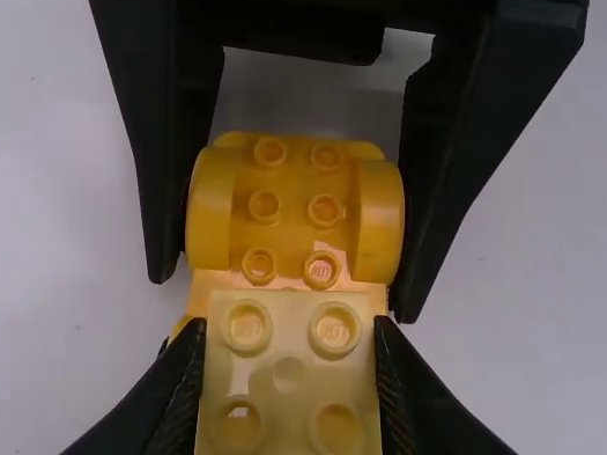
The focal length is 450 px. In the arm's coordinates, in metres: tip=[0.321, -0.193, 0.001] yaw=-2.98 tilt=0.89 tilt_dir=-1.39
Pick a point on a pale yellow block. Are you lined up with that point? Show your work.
Pale yellow block: pixel (288, 391)
Where the gripper would land if lowered vertically: (281, 345)
Gap right in the picture ≈ 0.002 m
Gap up in the picture ≈ -0.009 m
Picture right, in the arm's axes = (cos(yaw), sin(yaw)) = (cos(-2.98), sin(-2.98)) = (-0.987, -0.161)
Picture up, in the arm's axes = (-sin(yaw), cos(yaw)) = (0.161, -0.987)
Move = gap right × picture right + gap up × picture up = 0.002 × (-0.987, -0.161) + (-0.009) × (0.161, -0.987) = (-0.003, 0.009) m
New position = tip + move = (0.321, -0.193) + (-0.003, 0.009) = (0.318, -0.184) m
Length of the move = √((-0.003)² + 0.009²) = 0.009 m
Lined up (within 0.02 m)? 0.009 < 0.02, so yes
